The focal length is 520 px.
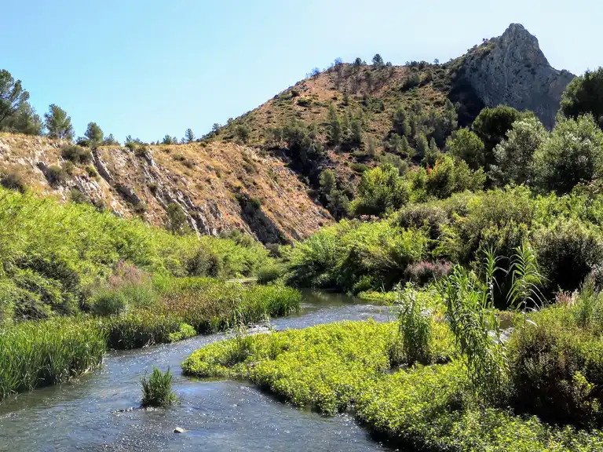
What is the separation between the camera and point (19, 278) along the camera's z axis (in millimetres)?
15969

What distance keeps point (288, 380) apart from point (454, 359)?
3.15 metres

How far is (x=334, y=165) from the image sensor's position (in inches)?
3029

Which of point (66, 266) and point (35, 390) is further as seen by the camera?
point (66, 266)

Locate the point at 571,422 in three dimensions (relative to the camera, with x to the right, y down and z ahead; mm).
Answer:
(3542, 2583, 6801)

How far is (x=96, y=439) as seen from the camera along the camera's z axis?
785cm

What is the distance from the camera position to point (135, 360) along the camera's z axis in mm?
13086

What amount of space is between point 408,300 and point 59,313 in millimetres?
12695

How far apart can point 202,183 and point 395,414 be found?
52.9m

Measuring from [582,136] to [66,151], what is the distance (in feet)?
133

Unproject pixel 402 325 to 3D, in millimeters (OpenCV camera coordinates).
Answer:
(2058, 2026, 10562)

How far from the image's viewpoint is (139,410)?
916cm

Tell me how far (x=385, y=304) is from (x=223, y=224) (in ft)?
114

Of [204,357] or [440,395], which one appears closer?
[440,395]

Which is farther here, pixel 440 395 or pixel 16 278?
pixel 16 278

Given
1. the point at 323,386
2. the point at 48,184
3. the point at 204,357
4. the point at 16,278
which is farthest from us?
the point at 48,184

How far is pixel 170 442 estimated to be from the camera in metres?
7.81

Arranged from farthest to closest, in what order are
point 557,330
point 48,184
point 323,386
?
point 48,184 → point 323,386 → point 557,330

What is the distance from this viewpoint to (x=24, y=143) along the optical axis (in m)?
42.2

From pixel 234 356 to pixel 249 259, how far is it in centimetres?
3033

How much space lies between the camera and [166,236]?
3497 centimetres

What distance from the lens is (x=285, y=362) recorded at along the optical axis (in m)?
11.2

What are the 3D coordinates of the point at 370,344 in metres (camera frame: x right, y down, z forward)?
(1.61, 2.73, 11.98)
